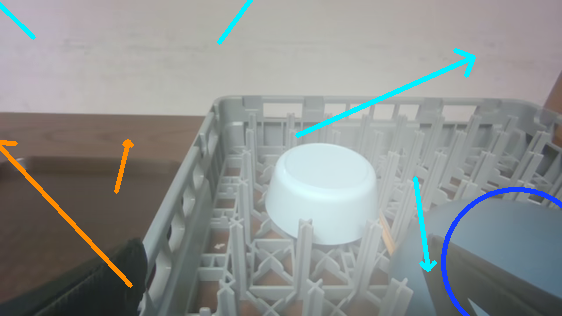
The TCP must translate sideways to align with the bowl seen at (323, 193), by 0.04 m right.
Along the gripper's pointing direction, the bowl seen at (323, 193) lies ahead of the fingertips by 0.14 m.
